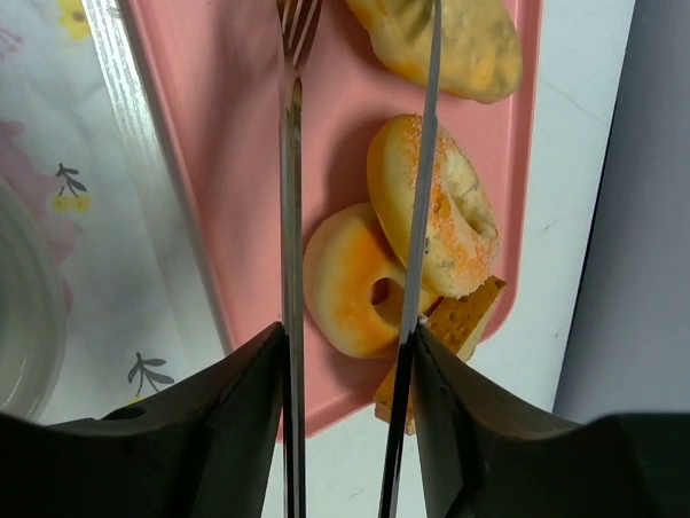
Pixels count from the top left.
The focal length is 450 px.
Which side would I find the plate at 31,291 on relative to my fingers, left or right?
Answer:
Left
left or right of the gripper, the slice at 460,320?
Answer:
Right
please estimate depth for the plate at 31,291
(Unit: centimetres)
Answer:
16.7 centimeters
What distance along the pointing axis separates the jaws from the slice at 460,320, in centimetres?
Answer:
6.2 centimeters
